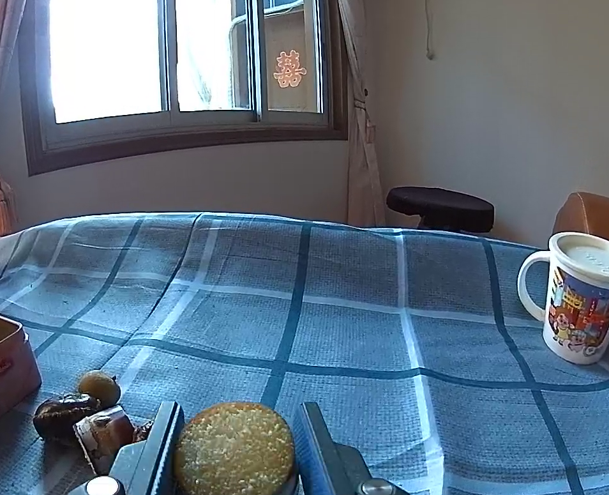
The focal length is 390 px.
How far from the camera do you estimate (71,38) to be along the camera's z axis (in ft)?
3.495

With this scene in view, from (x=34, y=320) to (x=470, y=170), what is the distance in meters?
2.385

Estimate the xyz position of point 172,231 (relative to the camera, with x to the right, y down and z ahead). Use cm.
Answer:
(-15.4, -2.1, 44.3)

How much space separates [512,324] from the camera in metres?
0.353

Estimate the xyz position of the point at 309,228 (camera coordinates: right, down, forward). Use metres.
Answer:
(0.006, -0.020, 0.433)

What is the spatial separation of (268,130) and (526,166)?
1.492 m

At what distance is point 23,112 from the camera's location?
928 mm

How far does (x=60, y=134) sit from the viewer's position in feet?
3.552

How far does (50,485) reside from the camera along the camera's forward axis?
0.147m

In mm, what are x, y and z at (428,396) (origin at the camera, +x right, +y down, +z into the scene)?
(86, 95, 241)

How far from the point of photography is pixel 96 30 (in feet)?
3.747

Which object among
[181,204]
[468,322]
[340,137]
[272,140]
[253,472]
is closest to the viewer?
[253,472]

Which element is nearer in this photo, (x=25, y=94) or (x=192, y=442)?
(x=192, y=442)

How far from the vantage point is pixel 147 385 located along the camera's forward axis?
0.243 metres

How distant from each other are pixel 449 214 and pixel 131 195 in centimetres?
147.1

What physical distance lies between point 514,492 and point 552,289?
202mm

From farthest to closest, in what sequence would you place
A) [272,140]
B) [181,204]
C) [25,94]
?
[272,140] → [181,204] → [25,94]

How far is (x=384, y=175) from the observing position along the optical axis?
8.453 ft

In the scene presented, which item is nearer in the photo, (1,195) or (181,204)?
(1,195)

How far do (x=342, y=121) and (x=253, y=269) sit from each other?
2.112 metres

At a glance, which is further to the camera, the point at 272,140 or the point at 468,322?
the point at 272,140

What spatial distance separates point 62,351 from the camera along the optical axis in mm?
272

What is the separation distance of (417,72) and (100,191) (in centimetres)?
200.6
